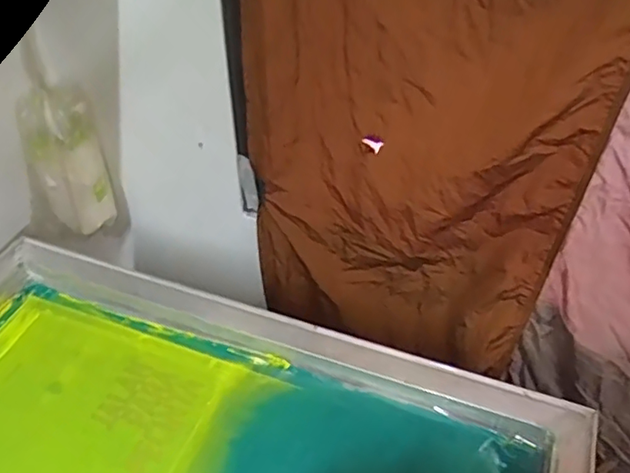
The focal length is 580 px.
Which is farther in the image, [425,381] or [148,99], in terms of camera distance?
[148,99]

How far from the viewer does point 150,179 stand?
92.2 cm

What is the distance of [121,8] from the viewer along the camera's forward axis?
0.729m

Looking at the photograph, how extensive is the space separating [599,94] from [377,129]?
24.0 centimetres

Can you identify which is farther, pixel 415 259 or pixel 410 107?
pixel 415 259

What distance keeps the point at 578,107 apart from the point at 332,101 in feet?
0.880

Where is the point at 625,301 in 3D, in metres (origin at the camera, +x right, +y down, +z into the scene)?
(0.353, 0.074, 0.663)

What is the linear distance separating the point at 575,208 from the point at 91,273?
557 millimetres

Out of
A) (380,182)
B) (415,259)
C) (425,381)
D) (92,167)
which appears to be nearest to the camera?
(425,381)

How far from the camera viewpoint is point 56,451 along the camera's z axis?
0.538m

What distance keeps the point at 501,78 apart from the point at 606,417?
1.581ft

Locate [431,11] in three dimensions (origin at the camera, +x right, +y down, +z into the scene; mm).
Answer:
(116, -223, 578)

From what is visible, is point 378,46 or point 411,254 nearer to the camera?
point 378,46

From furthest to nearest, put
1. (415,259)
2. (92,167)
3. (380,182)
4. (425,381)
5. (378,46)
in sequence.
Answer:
(92,167) → (415,259) → (380,182) → (378,46) → (425,381)

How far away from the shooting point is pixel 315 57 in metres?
0.662

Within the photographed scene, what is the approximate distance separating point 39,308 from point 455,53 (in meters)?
0.535

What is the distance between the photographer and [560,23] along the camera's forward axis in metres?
0.540

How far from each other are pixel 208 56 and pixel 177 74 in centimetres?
6.5

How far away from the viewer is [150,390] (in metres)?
0.582

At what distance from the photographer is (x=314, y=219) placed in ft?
2.745

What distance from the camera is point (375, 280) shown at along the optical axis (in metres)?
0.873

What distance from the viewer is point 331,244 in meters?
0.859

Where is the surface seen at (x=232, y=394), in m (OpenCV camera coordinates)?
(-0.081, 0.156, 0.572)
